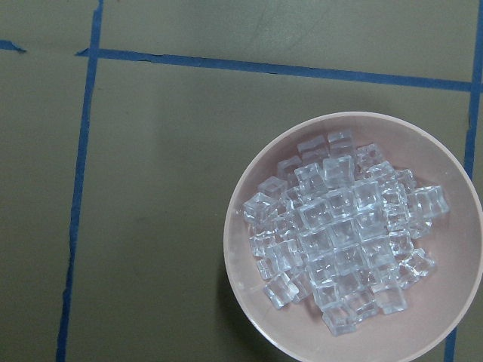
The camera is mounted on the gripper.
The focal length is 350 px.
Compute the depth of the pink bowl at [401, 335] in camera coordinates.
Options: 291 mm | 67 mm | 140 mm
291 mm

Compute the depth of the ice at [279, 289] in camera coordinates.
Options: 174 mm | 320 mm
320 mm

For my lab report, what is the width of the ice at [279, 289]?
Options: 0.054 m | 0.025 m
0.025 m

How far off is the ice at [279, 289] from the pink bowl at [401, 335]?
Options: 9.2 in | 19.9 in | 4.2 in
4.2 in

